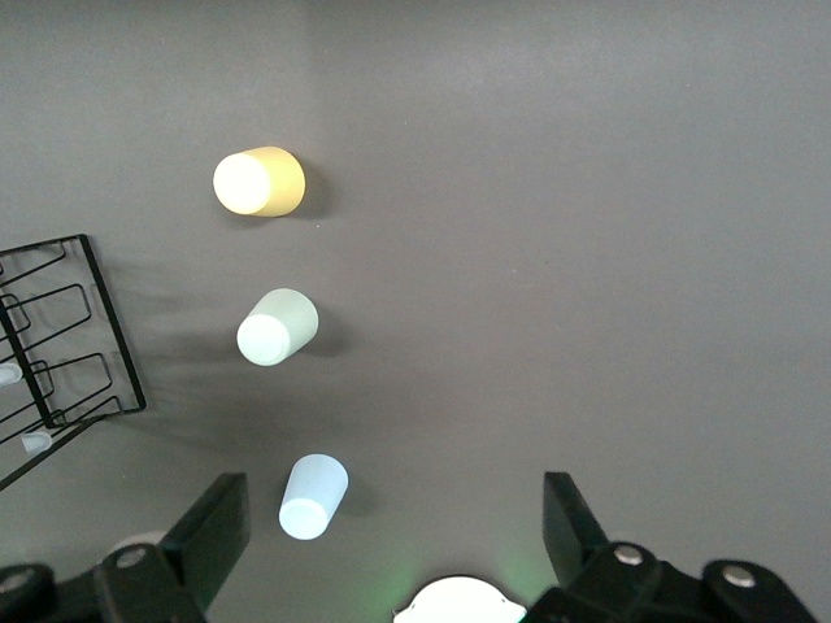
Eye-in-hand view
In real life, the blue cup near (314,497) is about 10.9 cm long.
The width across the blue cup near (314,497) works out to 6.8 cm.
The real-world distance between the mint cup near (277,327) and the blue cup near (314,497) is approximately 21.2 cm.
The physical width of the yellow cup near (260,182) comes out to 6.9 cm.
